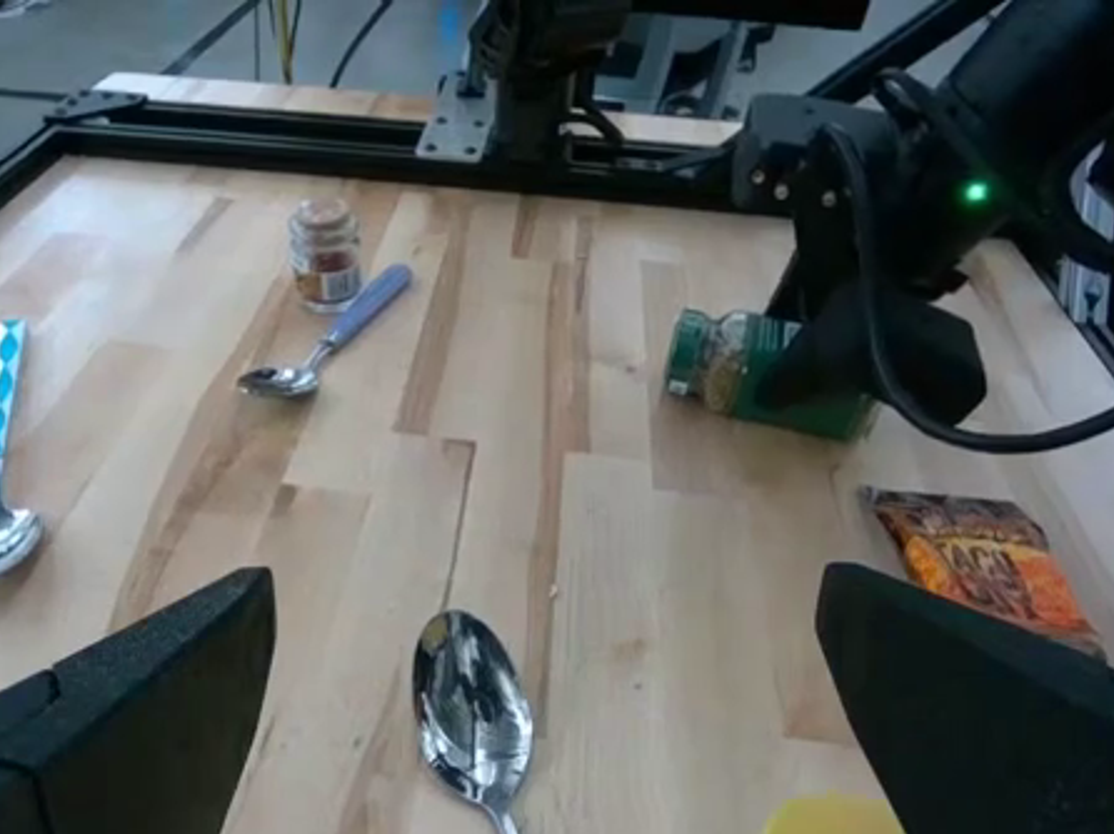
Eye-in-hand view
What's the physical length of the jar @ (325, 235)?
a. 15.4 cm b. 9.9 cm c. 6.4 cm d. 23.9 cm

c

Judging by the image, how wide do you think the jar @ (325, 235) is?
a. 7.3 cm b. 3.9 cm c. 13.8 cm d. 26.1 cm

b

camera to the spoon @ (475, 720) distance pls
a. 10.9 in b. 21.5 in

a

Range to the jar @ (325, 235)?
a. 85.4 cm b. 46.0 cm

b

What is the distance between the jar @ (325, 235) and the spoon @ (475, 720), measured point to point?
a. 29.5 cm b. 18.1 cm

a

